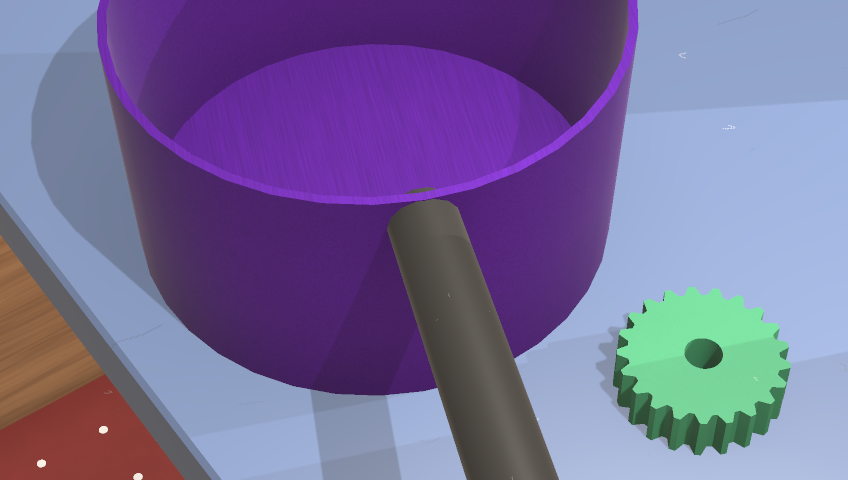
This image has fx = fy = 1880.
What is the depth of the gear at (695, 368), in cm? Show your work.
True size ≈ 5.4 cm
Edges: (616, 353), (785, 387)
Apparent size = √((785 − 616)² + (387 − 353)²) = 172 px
Depth = focal length × true size / apparent size = 1880 × 5.4 / 172 = 59.0 cm
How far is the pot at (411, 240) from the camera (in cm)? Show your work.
True size ≈ 15.4 cm
Edges: (141, 240), (605, 240)
Apparent size = 605 − 141 = 464 px
Depth = focal length × true size / apparent size = 1880 × 15.4 / 464 = 62.4 cm
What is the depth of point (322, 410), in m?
0.604
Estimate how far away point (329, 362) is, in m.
0.595
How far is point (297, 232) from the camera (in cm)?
54.8
